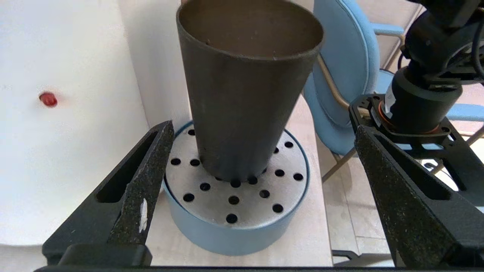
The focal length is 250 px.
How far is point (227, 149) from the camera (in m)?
0.160
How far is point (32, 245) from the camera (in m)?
0.176
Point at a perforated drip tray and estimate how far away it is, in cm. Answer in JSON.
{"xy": [232, 214], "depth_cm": 17.4}
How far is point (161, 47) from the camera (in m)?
0.148
